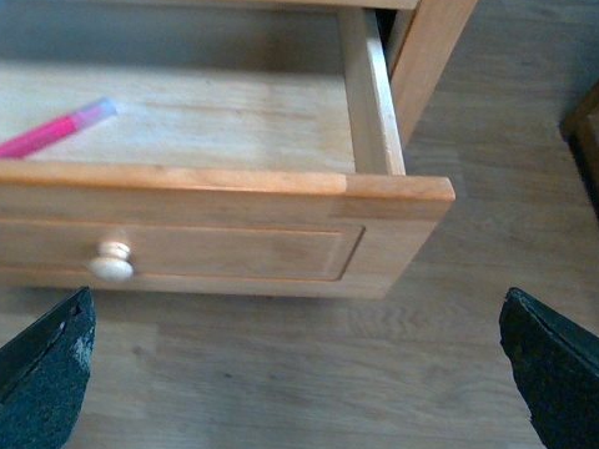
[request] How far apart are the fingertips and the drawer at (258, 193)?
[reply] 145 mm
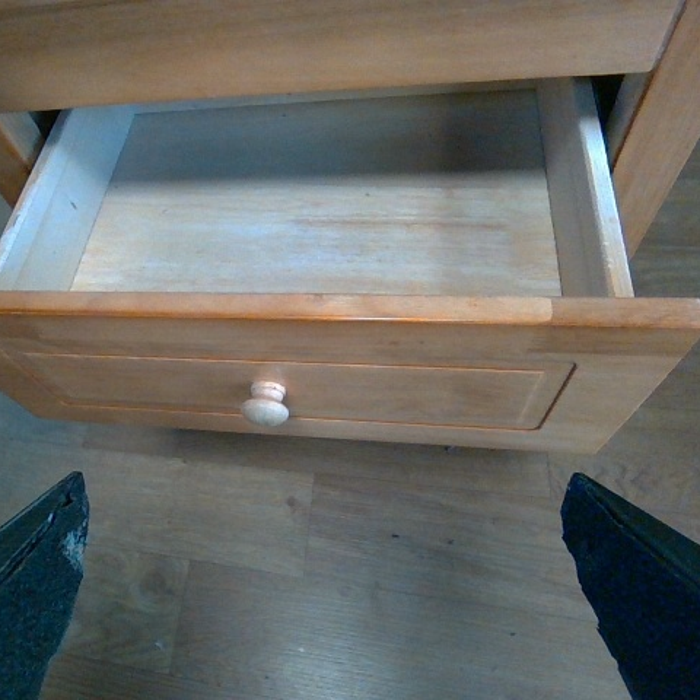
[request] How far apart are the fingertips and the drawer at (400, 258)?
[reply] 304 mm
